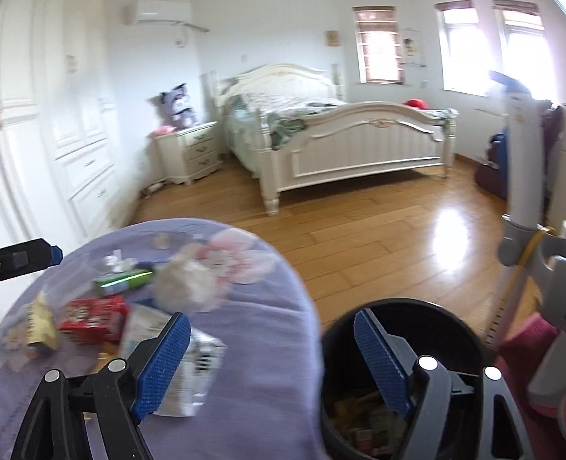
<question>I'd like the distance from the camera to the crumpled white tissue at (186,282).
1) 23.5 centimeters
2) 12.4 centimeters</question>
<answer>1) 23.5 centimeters</answer>
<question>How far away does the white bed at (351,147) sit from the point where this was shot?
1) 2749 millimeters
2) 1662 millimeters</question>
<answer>2) 1662 millimeters</answer>
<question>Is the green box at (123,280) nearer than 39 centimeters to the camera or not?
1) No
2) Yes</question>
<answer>2) Yes</answer>
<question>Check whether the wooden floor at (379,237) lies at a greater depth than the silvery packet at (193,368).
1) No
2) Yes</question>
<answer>2) Yes</answer>
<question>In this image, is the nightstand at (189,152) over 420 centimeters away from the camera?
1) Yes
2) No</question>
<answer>2) No</answer>
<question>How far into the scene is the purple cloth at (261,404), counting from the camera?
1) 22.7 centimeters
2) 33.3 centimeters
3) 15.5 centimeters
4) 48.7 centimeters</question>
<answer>3) 15.5 centimeters</answer>
